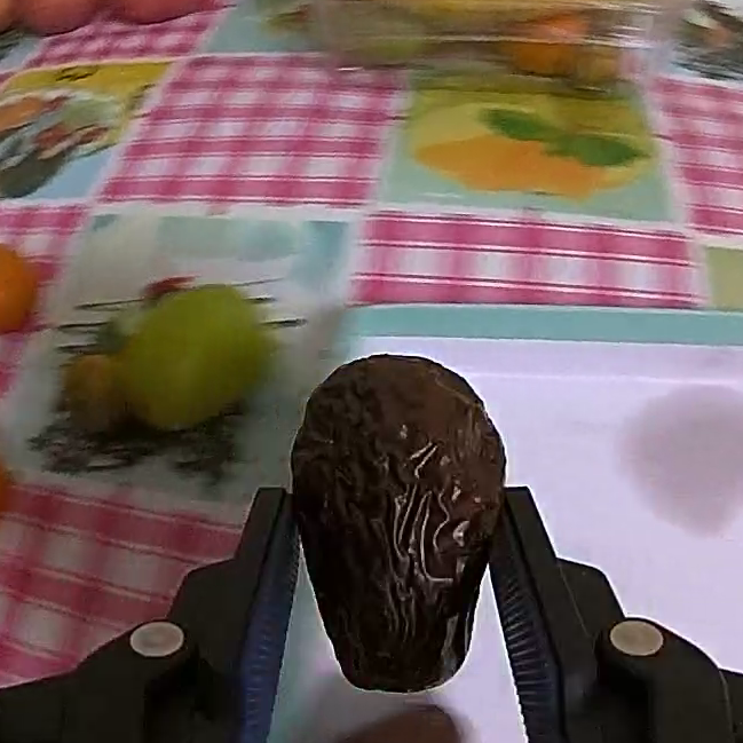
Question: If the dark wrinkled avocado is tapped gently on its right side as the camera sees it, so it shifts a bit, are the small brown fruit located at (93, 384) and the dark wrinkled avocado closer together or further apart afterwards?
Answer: Closer together.

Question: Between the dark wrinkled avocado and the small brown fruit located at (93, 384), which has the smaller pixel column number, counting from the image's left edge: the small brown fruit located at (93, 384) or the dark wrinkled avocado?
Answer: The small brown fruit.

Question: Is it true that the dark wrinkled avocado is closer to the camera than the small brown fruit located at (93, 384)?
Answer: Yes.

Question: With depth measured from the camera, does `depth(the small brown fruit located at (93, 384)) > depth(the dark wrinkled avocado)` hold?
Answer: Yes.

